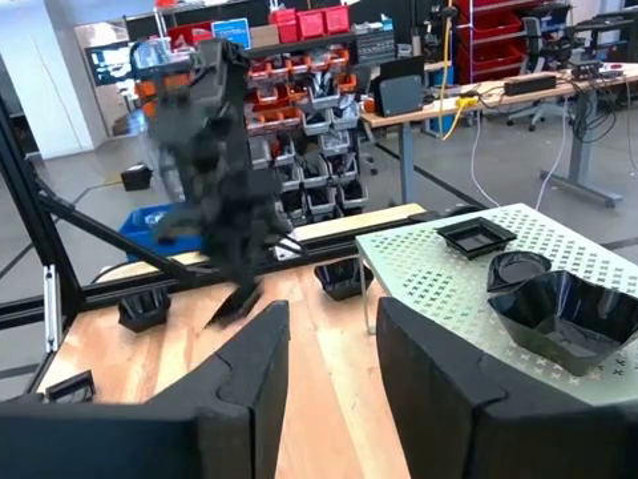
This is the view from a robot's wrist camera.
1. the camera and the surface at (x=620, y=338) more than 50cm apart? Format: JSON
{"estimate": false}
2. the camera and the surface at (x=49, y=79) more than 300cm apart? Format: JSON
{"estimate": true}
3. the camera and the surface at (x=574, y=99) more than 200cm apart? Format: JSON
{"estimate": true}
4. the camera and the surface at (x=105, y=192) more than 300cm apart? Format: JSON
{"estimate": true}
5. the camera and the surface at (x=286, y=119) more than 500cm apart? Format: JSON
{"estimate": false}
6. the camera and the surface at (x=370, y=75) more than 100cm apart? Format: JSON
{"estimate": true}
